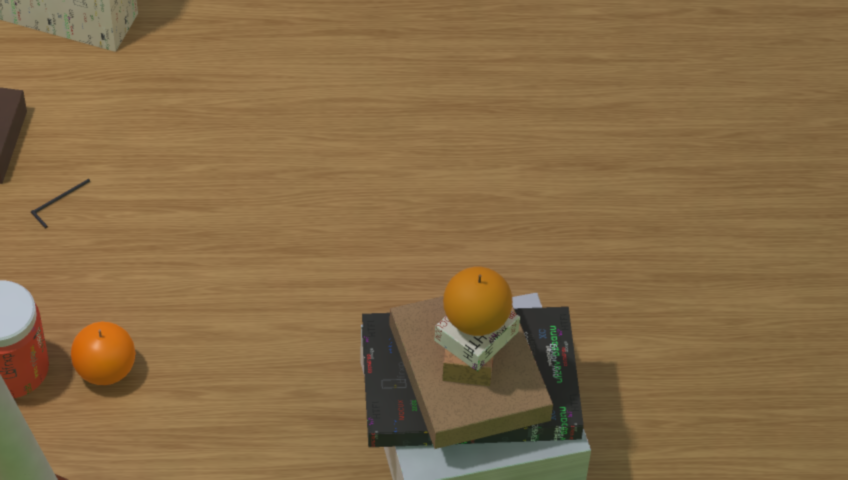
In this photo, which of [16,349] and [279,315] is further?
[279,315]

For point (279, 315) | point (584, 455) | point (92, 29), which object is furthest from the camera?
point (92, 29)

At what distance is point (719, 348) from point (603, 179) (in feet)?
0.803

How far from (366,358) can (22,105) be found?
0.536 metres

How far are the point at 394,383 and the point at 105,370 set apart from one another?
0.290 metres

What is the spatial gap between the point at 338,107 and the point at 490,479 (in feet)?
1.744

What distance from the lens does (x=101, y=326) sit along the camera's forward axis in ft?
7.141

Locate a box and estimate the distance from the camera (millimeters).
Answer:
(465,402), 2057 millimeters

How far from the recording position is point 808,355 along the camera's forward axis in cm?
224.8

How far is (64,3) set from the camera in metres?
2.439

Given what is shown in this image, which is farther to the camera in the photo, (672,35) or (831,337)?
(672,35)

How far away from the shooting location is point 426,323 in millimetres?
2111

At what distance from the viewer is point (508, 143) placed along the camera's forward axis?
2409mm

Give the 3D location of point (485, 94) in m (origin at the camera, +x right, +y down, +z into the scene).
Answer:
(0.068, -0.162, 2.452)

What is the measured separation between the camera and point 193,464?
2149mm

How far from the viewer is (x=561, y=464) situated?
2.100 m

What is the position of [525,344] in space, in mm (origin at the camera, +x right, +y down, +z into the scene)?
(96, 99, 2099)

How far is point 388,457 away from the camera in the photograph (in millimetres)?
2146
